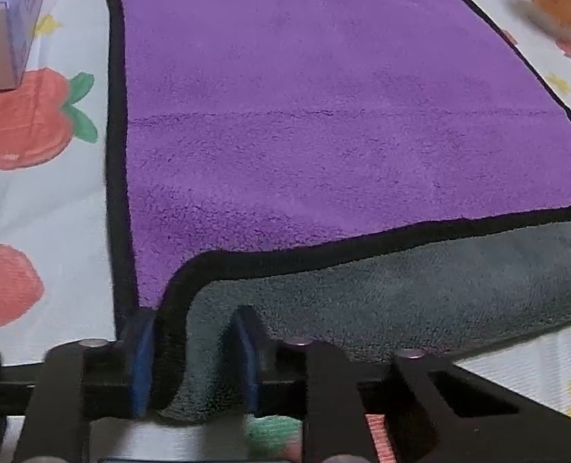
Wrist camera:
camera depth of pixel [259, 219]:
0.21 m
pixel [566, 383] distance from lens:
0.19 m
Distance (pixel [102, 129], pixel [128, 406]):
0.18 m
